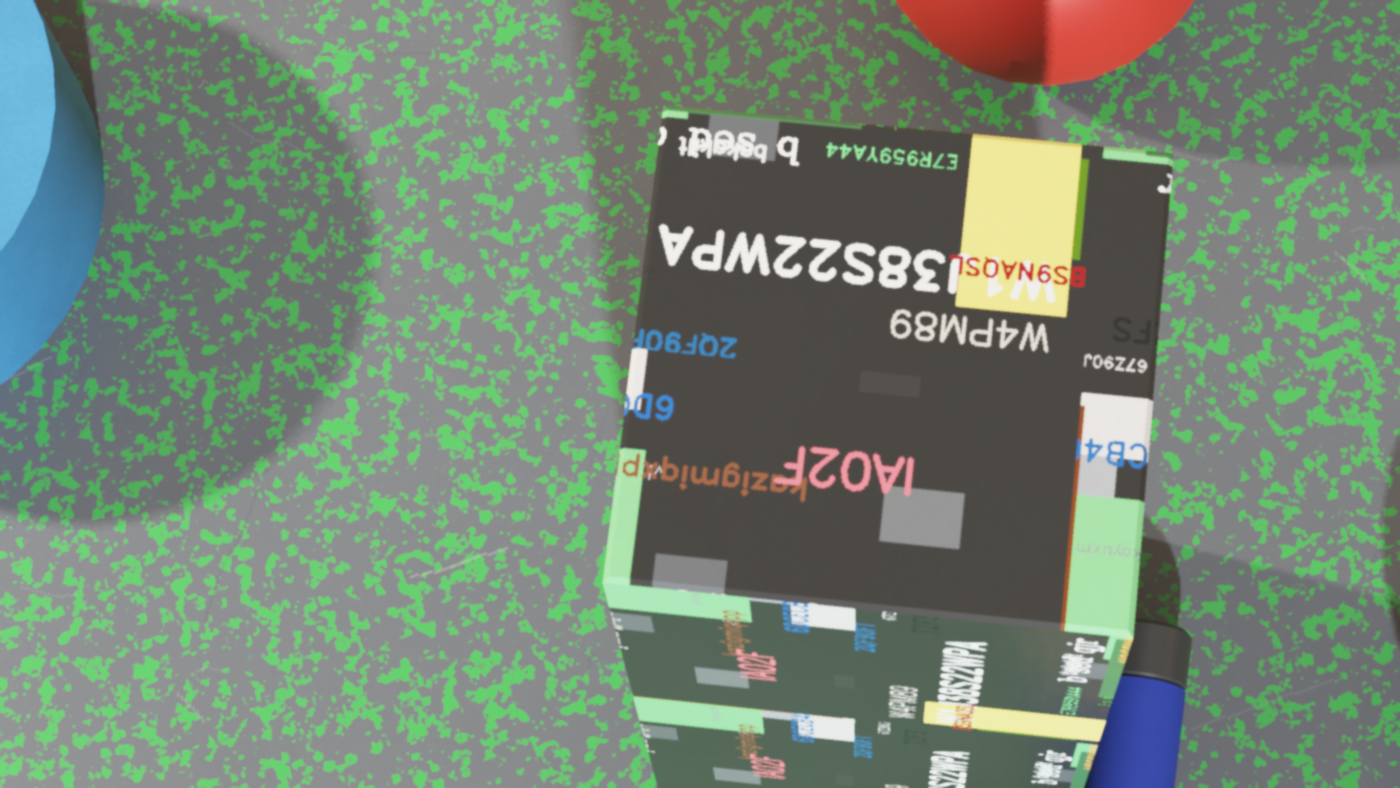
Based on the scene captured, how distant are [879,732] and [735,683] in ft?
0.11

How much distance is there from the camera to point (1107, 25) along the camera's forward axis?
0.69 m

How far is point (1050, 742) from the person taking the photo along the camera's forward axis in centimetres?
56.3

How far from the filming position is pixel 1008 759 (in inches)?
22.79

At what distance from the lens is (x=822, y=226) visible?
509 mm

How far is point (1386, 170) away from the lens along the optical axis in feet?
2.37

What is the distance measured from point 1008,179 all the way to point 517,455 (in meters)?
0.22

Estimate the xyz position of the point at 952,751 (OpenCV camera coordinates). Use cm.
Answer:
(4.0, 5.7, 57.8)

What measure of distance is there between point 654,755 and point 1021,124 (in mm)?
179

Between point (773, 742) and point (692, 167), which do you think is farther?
point (773, 742)

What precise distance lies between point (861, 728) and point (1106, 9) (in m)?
0.18

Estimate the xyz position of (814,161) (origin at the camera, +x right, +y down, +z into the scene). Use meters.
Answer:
(0.016, -0.033, 0.512)

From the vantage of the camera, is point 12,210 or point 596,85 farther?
point 596,85

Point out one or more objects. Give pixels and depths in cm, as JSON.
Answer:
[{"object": "box", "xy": [884, 452], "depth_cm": 49.9}]

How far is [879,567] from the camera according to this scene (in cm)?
49.4

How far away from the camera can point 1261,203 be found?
0.72 m

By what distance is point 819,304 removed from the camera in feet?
1.66

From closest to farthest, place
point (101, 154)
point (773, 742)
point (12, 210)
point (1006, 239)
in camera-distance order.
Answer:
point (1006, 239) → point (773, 742) → point (12, 210) → point (101, 154)
